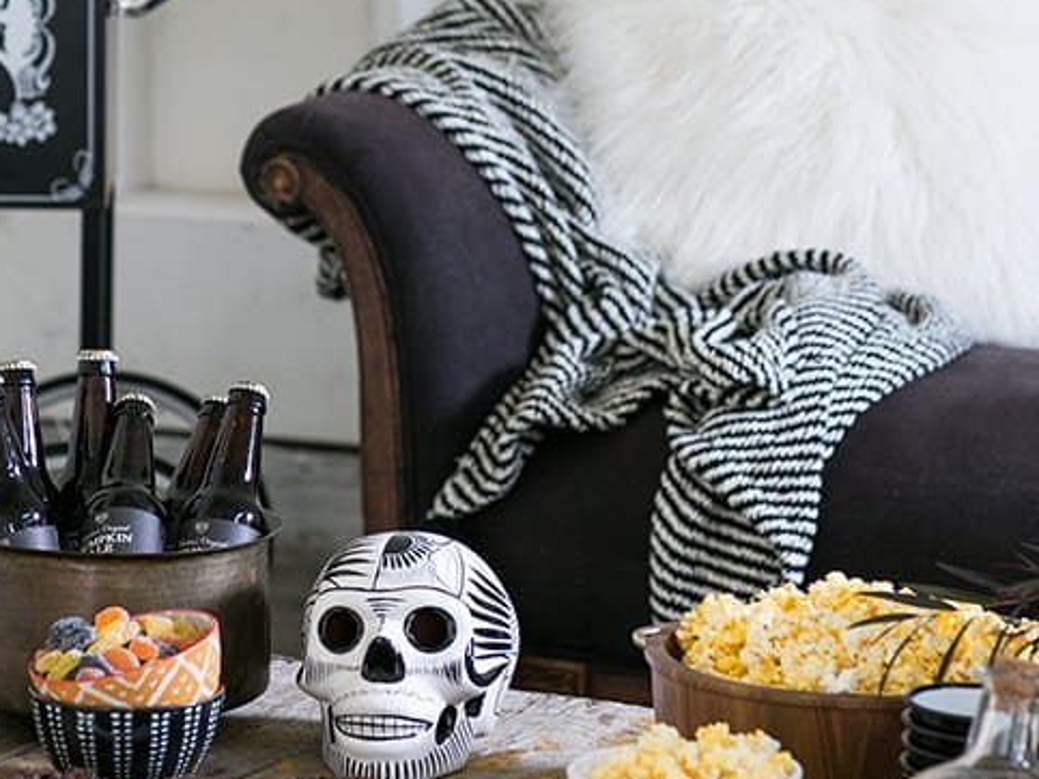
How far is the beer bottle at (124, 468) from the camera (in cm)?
302.7
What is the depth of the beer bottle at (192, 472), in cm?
308.8
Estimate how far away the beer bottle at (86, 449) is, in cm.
311.1
